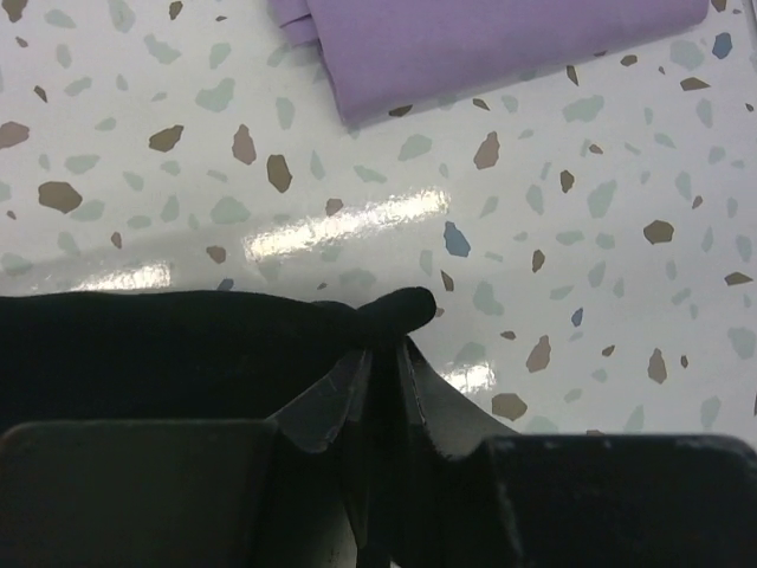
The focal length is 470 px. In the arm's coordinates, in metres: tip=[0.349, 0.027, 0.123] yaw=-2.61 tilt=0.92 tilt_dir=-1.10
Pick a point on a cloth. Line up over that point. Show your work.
Cloth: pixel (395, 53)
Where the gripper would land: (370, 332)
Error right in the picture ≈ 0.010 m
Error up in the picture ≈ 0.133 m
Picture right, in the arm's axes = (cos(yaw), sin(yaw)) = (cos(-2.61), sin(-2.61)) = (-0.862, -0.507)
Picture up, in the arm's axes = (-sin(yaw), cos(yaw)) = (0.507, -0.862)
Move = error right × picture right + error up × picture up = 0.010 × (-0.862, -0.507) + 0.133 × (0.507, -0.862) = (0.059, -0.120) m
Target = tip + move = (0.349, 0.027) + (0.059, -0.120) = (0.408, -0.093) m
Length of the move = √(0.059² + (-0.120)²) = 0.134 m
Lined up to begin with (within 0.02 m)? 0.134 ≥ 0.02, so no
